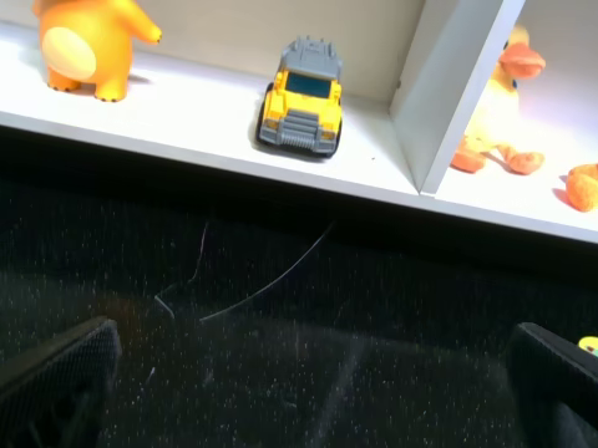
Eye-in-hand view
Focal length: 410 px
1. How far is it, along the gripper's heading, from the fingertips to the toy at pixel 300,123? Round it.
21 centimetres ahead.
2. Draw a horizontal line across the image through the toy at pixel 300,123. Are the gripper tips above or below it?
The gripper tips appear below the toy at pixel 300,123 in the image.
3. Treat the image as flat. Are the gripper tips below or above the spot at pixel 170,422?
The gripper tips appear above the spot at pixel 170,422 in the image.
